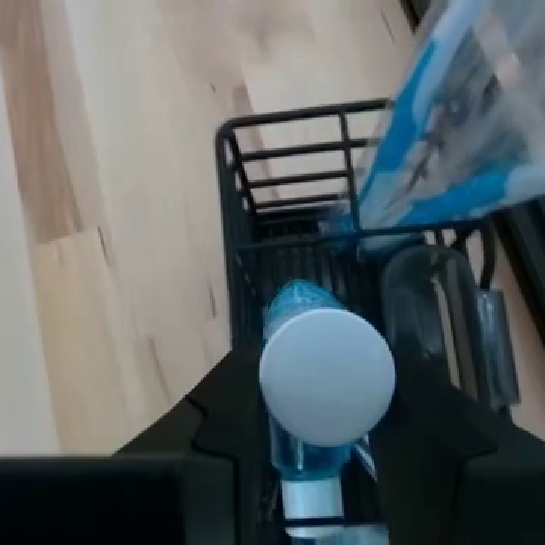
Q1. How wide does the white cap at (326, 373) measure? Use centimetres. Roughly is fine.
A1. About 2 cm across.

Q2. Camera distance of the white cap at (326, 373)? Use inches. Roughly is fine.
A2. 3 in or so.

